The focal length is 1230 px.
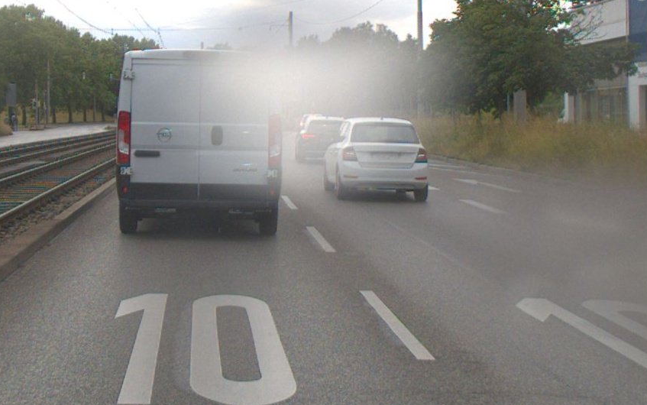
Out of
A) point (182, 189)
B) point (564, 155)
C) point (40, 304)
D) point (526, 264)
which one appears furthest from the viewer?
point (564, 155)

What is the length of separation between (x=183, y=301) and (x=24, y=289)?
1527 mm

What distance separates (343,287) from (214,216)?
12.7 feet

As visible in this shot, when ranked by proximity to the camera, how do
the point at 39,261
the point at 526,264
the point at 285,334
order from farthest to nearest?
the point at 526,264 > the point at 39,261 > the point at 285,334

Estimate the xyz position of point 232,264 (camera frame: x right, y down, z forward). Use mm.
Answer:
(-917, 593, 12428)

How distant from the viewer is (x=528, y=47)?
40.4 metres

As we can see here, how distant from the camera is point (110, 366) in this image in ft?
24.2

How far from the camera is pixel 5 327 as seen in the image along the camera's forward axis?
8.52 metres

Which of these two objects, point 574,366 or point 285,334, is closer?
point 574,366

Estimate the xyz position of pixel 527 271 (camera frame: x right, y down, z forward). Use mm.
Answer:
(2000, 642, 12463)

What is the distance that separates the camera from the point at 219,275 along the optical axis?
11.6 meters

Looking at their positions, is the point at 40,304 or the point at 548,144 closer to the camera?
the point at 40,304

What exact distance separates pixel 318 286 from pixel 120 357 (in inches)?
137

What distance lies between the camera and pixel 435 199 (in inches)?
884

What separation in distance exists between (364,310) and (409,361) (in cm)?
194

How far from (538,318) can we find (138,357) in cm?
343

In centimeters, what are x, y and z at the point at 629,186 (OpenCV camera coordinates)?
(600, -32, 2494)

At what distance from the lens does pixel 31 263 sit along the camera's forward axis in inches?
473

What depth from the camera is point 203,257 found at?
12.8 meters

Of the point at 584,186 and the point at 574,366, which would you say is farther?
the point at 584,186

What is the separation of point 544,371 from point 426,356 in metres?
0.74

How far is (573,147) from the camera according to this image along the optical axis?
29.9 m

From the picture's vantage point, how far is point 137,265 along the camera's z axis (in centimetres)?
1219
